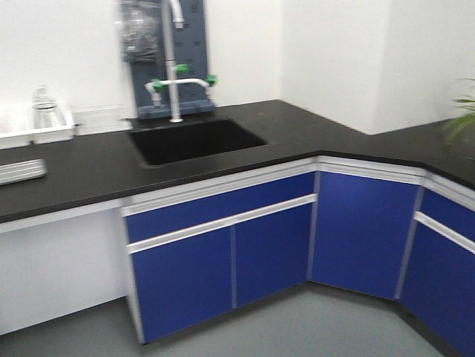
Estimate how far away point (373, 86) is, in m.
1.513
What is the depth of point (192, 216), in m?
1.304
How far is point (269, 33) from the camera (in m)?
1.958
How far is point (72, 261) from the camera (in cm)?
155.3
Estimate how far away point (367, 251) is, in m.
1.584
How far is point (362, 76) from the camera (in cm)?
155.4
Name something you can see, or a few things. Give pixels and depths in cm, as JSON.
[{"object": "white test tube rack", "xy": [10, 172], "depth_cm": 121.1}, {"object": "grey pegboard drying rack", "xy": [191, 49], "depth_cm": 176.5}, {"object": "green potted plant", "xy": [457, 129], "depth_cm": 142.3}, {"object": "blue lab base cabinets", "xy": [403, 236], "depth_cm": 151.0}]
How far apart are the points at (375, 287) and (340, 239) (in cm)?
28.8
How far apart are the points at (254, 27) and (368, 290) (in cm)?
141.6
